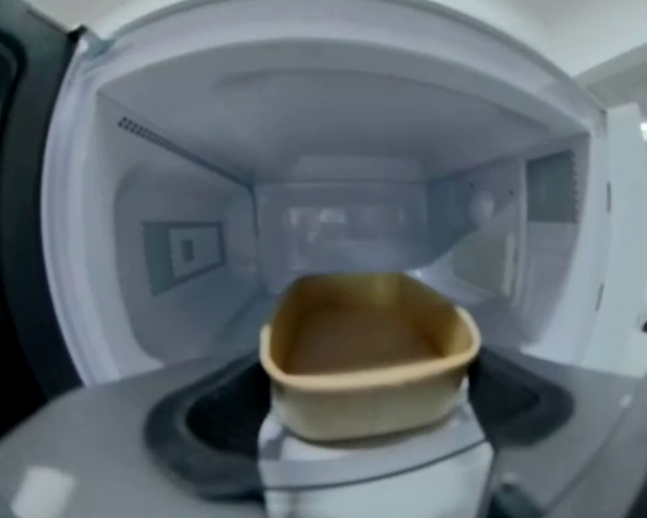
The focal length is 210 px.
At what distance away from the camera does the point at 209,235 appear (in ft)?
0.757

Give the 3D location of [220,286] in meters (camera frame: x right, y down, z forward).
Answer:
(-0.122, 0.033, 0.242)

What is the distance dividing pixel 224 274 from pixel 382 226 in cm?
24.8

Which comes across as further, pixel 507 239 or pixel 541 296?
pixel 507 239

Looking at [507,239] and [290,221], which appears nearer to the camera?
[507,239]

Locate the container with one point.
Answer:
[364,370]

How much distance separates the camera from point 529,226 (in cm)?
12.1

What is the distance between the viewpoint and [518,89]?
0.172 ft

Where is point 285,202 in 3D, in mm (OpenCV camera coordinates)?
(-63, -89, 330)

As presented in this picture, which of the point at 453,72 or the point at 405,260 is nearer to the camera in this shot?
the point at 453,72

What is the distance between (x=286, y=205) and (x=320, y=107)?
0.233 m

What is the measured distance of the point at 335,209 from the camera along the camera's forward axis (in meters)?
0.333

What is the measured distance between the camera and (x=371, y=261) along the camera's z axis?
351 mm

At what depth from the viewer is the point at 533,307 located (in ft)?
0.399

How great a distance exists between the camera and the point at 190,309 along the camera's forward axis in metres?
0.183

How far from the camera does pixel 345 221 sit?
1.110 feet

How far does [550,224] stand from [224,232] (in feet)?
1.126

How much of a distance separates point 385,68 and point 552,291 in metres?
0.195
